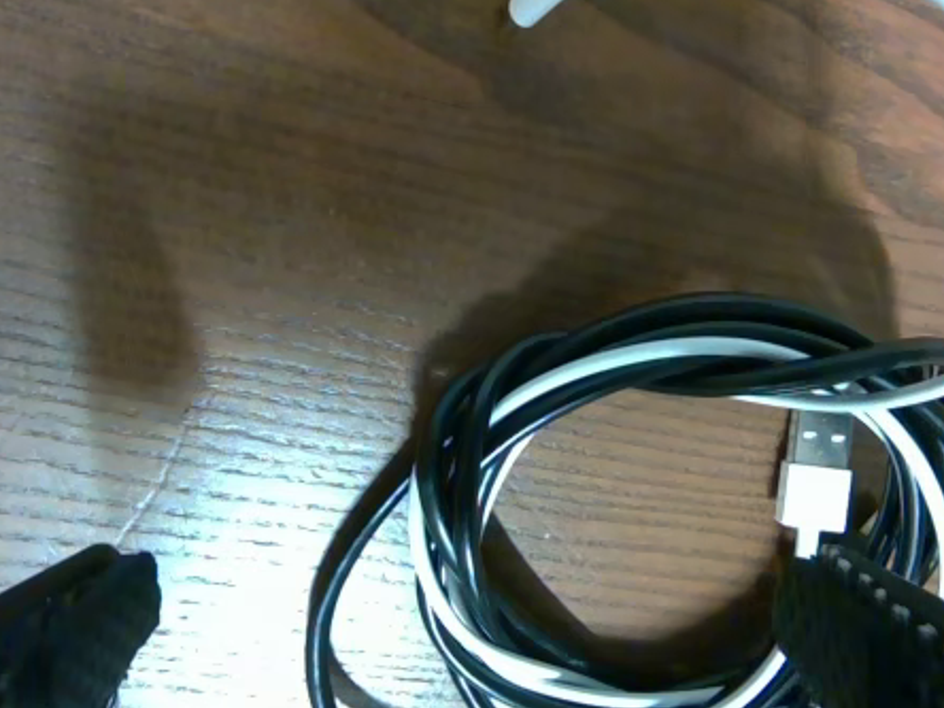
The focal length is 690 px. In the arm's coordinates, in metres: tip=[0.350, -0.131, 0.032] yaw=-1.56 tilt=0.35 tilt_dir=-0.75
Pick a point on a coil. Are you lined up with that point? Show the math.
Coil: at (679, 375)
Where the gripper would land: (427, 506)
Offset right in the image ≈ 0.043 m
Offset up in the image ≈ 0.023 m
Image right, in the arm's axes = (cos(yaw), sin(yaw)) = (cos(-1.56), sin(-1.56)) = (0.011, -1.000)
Image up, in the arm's axes = (-sin(yaw), cos(yaw)) = (1.000, 0.011)
Move = offset right × image right + offset up × image up = 0.043 × (0.011, -1.000) + 0.023 × (1.000, 0.011) = (0.023, -0.043) m
Goal = tip + move = (0.350, -0.131) + (0.023, -0.043) = (0.373, -0.174) m
Distance to move = √(0.023² + (-0.043)²) = 0.049 m
Lined up (within 0.02 m)? 0.049 ≥ 0.02, so no
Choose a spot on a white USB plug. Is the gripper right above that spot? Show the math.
White USB plug: at (815, 483)
Where the gripper would land: (427, 506)
Offset right in the image ≈ 0.085 m
Offset up in the image ≈ -0.006 m (as if seen from straight overhead; perspective puts the point's pixel above the landing spot)
Image right, in the arm's axes = (cos(yaw), sin(yaw)) = (cos(-1.56), sin(-1.56)) = (0.011, -1.000)
Image up, in the arm's axes = (-sin(yaw), cos(yaw)) = (1.000, 0.011)
Move = offset right × image right + offset up × image up = 0.085 × (0.011, -1.000) + (-0.006) × (1.000, 0.011) = (-0.005, -0.085) m
Goal = tip + move = (0.350, -0.131) + (-0.005, -0.085) = (0.345, -0.216) m
Distance to move = √((-0.005)² + (-0.085)²) = 0.085 m
Lined up (within 0.02 m)? 0.085 ≥ 0.02, so no
